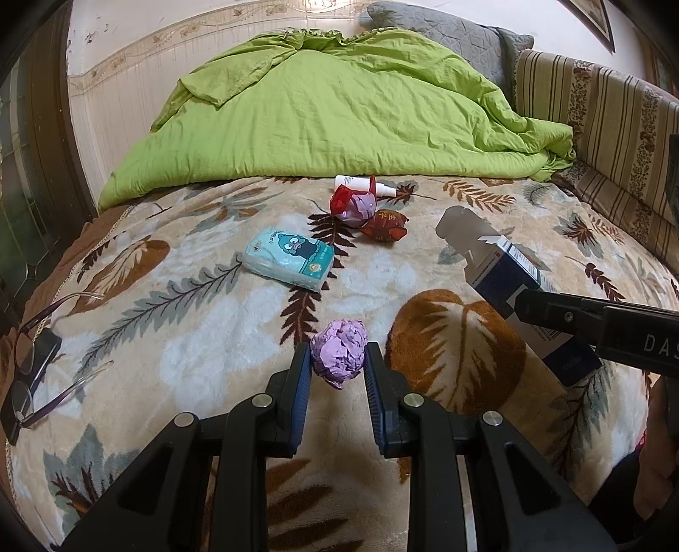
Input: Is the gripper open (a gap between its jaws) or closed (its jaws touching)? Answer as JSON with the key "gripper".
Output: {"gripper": "open"}
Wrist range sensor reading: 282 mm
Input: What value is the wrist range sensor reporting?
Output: The wrist range sensor is reporting 282 mm.
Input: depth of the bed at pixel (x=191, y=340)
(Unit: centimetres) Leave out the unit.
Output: 18.0
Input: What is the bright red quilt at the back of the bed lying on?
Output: The quilt at the back is bright green, not red, and it lies on the leaf-patterned covering.
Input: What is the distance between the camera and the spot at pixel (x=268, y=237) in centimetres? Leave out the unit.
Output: 23.4
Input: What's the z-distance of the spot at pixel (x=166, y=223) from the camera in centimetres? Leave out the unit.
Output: 34.4
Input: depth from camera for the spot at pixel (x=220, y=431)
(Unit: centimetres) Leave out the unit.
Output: 6.6
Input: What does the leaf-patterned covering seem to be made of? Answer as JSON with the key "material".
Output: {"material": "fabric"}
